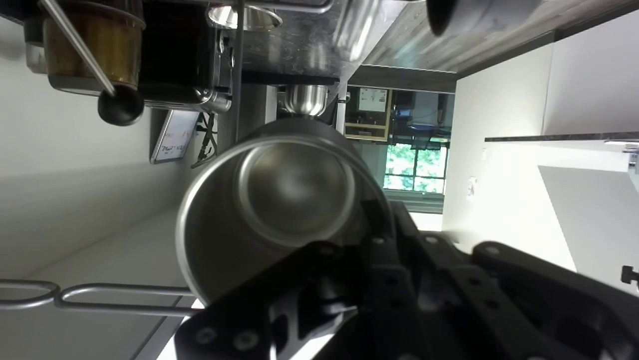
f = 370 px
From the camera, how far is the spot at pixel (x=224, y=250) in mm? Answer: The camera is 193 mm from the spot at pixel (x=224, y=250).
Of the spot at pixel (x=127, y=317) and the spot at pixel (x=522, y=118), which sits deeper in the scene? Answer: The spot at pixel (x=522, y=118), it's more distant.
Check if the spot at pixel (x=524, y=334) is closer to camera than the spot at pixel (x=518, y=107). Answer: Yes.
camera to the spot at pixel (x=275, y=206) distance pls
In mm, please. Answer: 219 mm from the camera.
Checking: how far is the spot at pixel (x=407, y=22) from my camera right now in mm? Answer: About 3057 mm.
